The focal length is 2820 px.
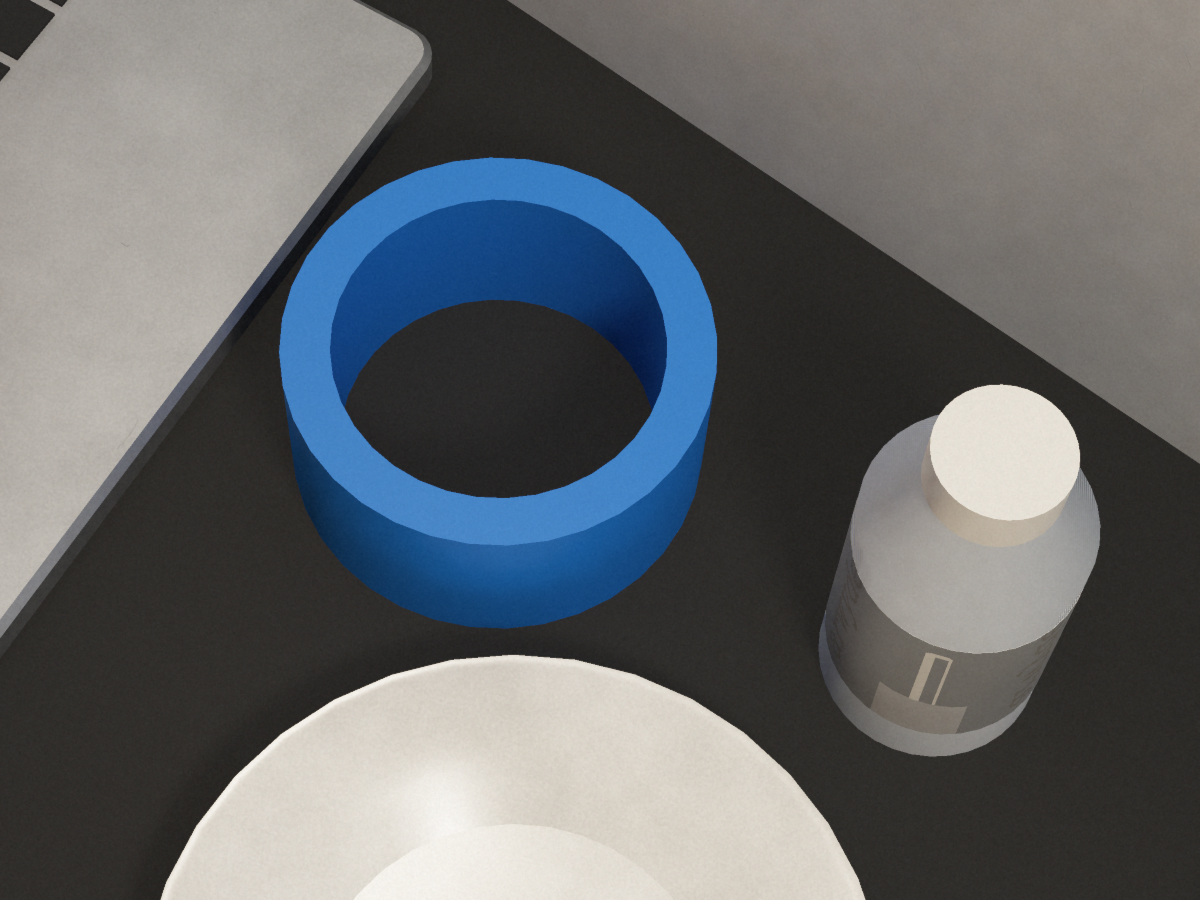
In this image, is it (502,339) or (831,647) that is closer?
(831,647)

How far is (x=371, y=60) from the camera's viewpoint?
71.0 centimetres

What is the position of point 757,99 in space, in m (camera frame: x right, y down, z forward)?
(0.038, -0.086, 0.690)

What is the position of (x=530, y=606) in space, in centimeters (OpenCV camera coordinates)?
(-1.6, 3.6, 64.8)

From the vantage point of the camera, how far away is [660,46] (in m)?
0.70

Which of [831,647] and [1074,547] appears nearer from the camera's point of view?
[1074,547]

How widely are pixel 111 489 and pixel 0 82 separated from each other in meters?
0.12

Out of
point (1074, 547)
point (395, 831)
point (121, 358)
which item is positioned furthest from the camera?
point (121, 358)

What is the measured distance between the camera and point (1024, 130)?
0.63 metres

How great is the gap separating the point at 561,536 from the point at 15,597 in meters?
0.13

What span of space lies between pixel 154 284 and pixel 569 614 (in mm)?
129

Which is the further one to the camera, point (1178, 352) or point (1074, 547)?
point (1178, 352)

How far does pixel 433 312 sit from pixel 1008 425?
18.0cm

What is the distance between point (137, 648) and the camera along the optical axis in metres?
0.65

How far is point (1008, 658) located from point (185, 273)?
22.3 cm

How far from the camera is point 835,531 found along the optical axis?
0.67 meters

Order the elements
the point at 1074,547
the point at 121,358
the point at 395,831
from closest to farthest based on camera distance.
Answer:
the point at 1074,547 → the point at 395,831 → the point at 121,358

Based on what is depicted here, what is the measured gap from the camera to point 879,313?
69.8cm

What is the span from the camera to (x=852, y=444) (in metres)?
0.68

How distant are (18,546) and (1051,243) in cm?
24.8

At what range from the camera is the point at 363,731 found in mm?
629

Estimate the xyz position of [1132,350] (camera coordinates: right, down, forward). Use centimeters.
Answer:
(12.5, -2.3, 66.5)

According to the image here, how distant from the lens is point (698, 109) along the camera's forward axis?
0.71m
